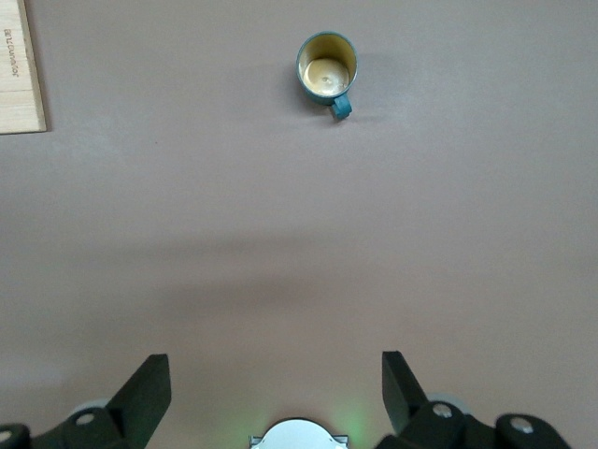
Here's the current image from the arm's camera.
- 3D dist pixel (56, 260) to the cup near (326, 73): 575 mm.
- pixel (468, 24) depth (from camera): 548 mm.
- lens-to-cup near (326, 73) distance: 571 mm.
- distance from camera to pixel (56, 260): 647 mm.
- true distance pixel (445, 312) to pixel (468, 24): 465 mm.
